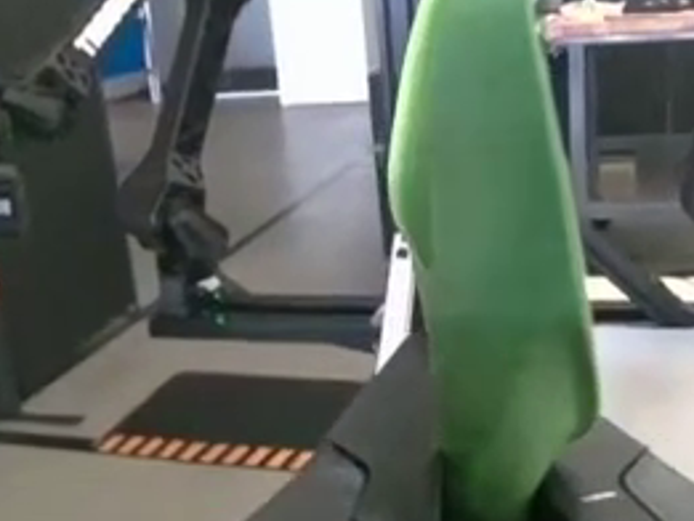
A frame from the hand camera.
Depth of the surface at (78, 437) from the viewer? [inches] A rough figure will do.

roughly 96 in

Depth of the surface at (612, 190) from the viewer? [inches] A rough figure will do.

roughly 122 in

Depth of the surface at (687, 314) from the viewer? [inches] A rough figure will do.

roughly 28 in

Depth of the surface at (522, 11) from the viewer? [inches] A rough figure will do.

roughly 3 in

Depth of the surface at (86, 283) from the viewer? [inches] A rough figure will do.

roughly 119 in

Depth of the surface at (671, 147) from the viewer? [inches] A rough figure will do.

roughly 131 in

